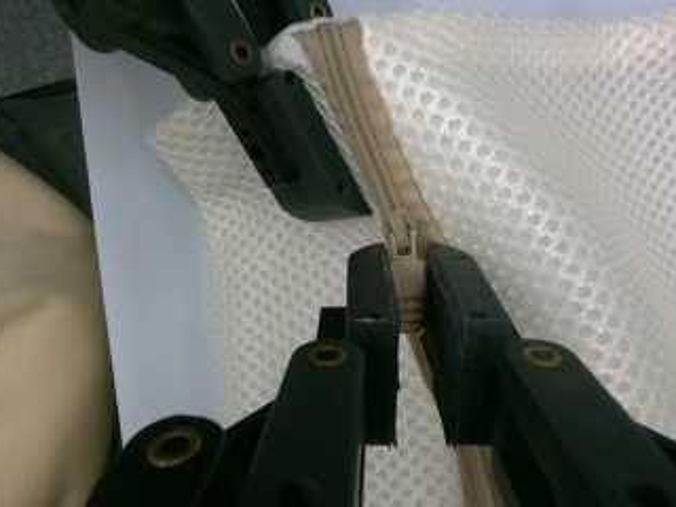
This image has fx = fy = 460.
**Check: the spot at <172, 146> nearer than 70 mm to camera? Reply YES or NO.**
NO

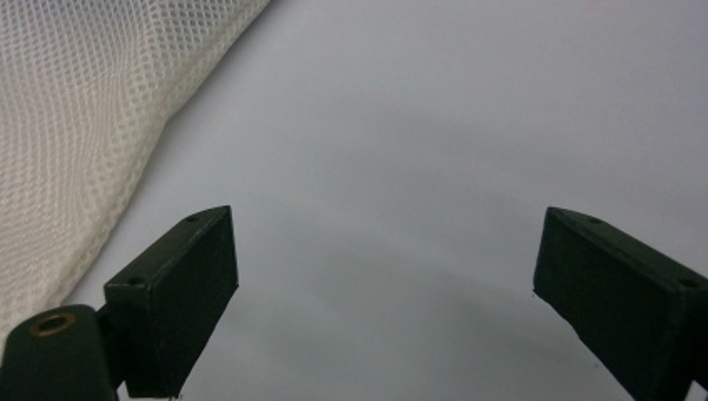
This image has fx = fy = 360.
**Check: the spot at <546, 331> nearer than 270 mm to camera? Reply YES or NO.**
YES

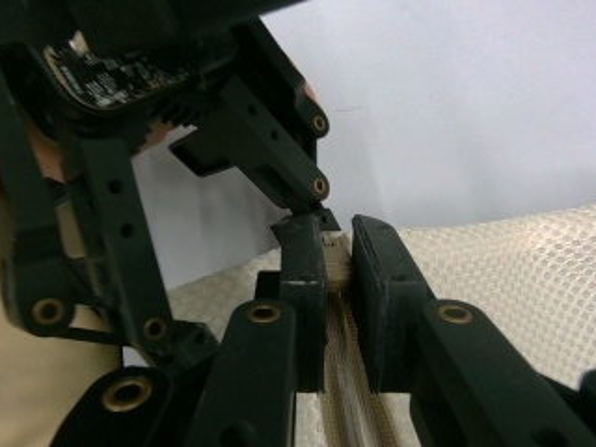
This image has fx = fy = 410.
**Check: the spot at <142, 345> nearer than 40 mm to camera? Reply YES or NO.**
NO

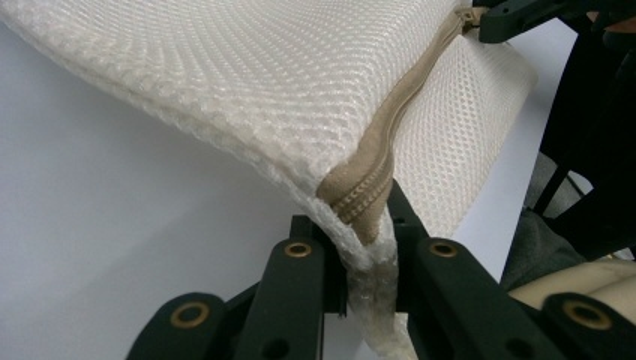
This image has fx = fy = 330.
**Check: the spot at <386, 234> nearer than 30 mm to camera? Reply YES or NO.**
NO

